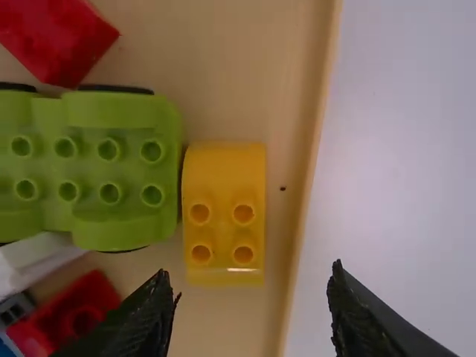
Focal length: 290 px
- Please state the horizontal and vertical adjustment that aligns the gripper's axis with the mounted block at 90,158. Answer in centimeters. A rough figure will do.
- Left: 6 cm and up: 3 cm
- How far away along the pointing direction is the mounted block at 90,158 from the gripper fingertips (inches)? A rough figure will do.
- About 1 in
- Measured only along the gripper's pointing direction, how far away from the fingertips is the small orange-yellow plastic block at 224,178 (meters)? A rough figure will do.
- About 0.03 m
